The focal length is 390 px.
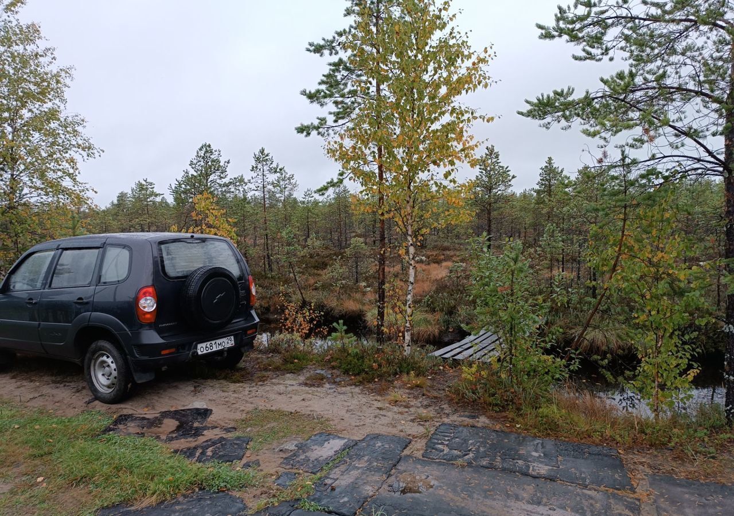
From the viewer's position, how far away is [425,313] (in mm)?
16719

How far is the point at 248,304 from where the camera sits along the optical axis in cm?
521

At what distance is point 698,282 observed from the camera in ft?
12.0

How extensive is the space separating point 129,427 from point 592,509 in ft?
13.0

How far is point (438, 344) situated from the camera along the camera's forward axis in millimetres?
14680

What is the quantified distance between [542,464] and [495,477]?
449 mm

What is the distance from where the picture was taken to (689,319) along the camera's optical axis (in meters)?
3.88

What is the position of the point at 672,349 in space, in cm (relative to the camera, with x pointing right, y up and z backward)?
(332, -99, -421)

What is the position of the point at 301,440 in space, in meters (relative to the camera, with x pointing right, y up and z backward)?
(-0.58, -1.62, -3.45)

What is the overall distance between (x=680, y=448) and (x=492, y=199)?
1873 centimetres

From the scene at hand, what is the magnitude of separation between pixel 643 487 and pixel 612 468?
25 cm

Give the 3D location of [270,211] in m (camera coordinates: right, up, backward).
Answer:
(-7.67, 3.66, -30.80)

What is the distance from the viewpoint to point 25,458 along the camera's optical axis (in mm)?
3230

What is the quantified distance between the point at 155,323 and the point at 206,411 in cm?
110

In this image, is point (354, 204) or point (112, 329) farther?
point (354, 204)

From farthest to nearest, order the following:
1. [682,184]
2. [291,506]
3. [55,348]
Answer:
1. [55,348]
2. [682,184]
3. [291,506]

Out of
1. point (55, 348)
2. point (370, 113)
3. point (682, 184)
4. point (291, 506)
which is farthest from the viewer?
point (370, 113)

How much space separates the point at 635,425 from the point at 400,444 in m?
2.19

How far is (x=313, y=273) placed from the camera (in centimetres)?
2506

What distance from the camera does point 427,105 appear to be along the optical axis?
557 centimetres

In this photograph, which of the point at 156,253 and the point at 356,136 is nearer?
the point at 156,253

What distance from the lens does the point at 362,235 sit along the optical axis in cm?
4112
